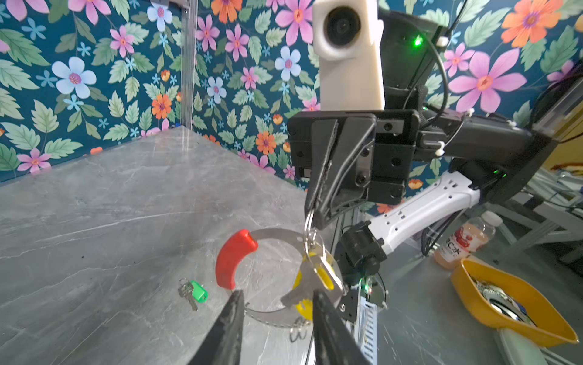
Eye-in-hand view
I need the approach-axis distance from the fingertips to the green-tagged key. I need it in cm. No need to be exact.
Answer:
20cm.
Which way is the green-tagged key from the gripper, left or right?
Answer:
Left.
